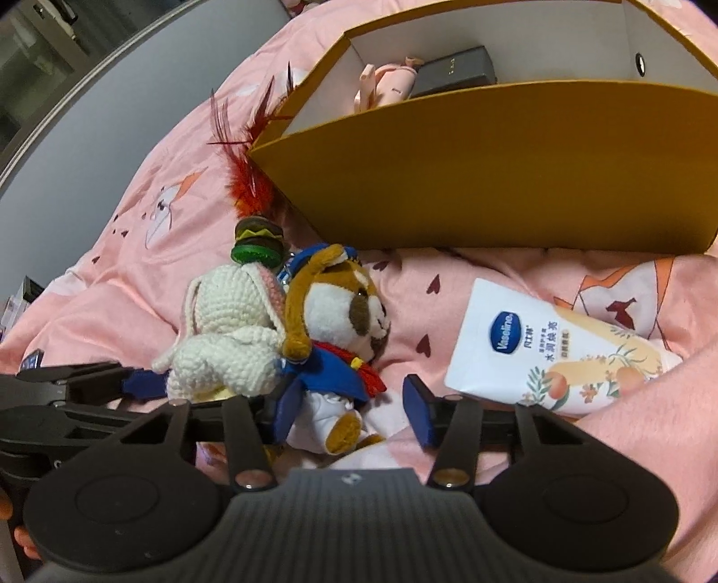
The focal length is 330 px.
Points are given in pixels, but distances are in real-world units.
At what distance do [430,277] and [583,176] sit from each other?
0.368 ft

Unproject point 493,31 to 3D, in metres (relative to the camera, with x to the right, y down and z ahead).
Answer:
(0.134, -0.257, 0.221)

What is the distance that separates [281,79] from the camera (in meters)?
0.356

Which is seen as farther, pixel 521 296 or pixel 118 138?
pixel 118 138

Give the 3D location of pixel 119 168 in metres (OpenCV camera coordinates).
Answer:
(-0.932, -0.528, 1.020)

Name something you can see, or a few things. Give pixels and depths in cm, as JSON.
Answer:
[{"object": "white lotion tube", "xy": [552, 354], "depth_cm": 11.4}, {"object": "blue jacket", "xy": [329, 371], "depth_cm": 14.3}]

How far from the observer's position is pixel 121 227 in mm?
451

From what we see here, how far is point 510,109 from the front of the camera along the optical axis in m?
0.118

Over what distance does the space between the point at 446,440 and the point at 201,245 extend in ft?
0.985

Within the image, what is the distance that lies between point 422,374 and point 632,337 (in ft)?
0.391

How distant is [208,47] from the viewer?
3.880 feet

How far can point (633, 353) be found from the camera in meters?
0.102

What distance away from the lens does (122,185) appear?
1.049 m

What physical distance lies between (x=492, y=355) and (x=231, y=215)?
285 millimetres

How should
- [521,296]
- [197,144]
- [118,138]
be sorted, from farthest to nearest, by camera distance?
[118,138] → [197,144] → [521,296]

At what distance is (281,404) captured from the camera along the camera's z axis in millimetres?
103

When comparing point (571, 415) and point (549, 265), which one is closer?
point (571, 415)

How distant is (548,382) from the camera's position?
10.8 centimetres
